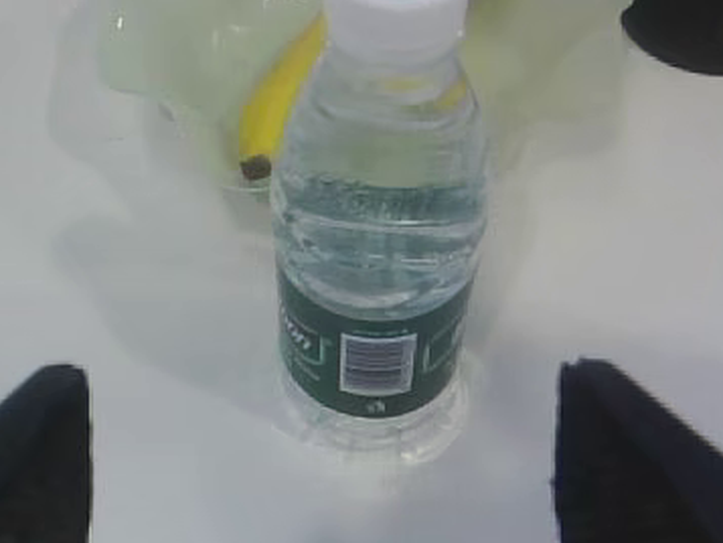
Between the spot at pixel x=171, y=357 and the spot at pixel x=574, y=462, the one that comes first in depth is the spot at pixel x=574, y=462.
Seen from the camera, the spot at pixel x=430, y=331 lies at a depth of 28 centimeters.
The camera sees the spot at pixel x=489, y=274 at a depth of 38 centimeters.
From where the picture was taken, the spot at pixel x=244, y=333 is about 36 centimeters away.
From where the picture was taken, the spot at pixel x=229, y=98 is about 43 centimeters away.
